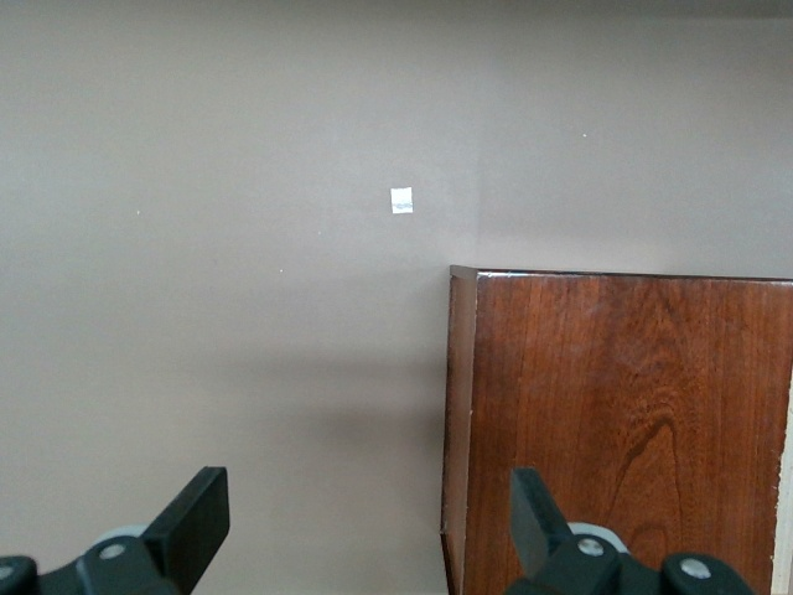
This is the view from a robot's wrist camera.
EE-frame delta to the small pale scrap at x=400, y=195: right 0.4 inches, then up 6.0 inches, then forward 16.5 inches
